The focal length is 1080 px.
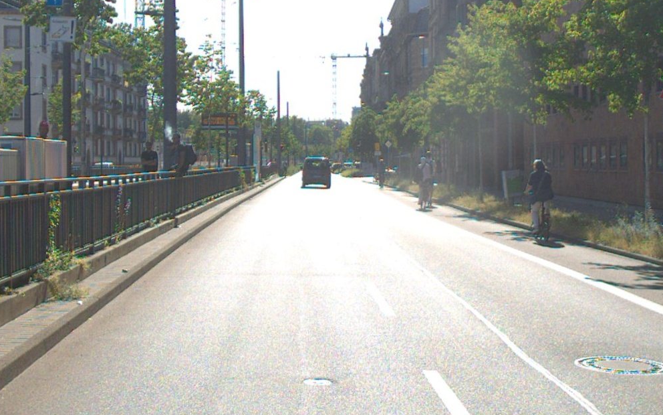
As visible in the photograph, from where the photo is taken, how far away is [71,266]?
12.3 metres

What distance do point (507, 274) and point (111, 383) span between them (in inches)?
354

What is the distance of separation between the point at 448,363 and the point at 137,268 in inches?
270

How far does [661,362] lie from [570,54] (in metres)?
23.0

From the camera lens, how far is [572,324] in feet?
36.0

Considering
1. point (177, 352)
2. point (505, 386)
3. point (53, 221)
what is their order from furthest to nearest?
point (53, 221) → point (177, 352) → point (505, 386)

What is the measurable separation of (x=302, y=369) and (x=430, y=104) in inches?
1698

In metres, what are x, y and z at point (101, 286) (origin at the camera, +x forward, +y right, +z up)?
(12.36, -2.63, -0.86)

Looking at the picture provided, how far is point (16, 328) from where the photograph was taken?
30.1 feet

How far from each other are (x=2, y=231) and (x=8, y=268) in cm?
37

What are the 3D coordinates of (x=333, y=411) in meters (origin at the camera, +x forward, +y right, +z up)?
(6.85, 0.01, -1.22)

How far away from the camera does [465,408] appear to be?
23.5ft

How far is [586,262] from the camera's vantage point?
58.4 ft

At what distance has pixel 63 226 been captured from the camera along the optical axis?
12115mm

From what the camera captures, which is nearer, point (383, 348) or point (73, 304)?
point (383, 348)

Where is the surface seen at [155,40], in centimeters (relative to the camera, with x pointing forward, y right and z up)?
(2902, -479, 431)

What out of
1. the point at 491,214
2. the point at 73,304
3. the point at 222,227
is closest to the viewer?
the point at 73,304

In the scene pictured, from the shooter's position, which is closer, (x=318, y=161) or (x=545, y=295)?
(x=545, y=295)

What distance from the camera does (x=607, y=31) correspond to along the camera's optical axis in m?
20.2

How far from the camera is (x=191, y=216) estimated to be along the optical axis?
85.9ft

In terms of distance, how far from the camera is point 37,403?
22.7ft

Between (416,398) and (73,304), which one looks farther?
(73,304)

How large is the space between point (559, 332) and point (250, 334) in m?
2.91
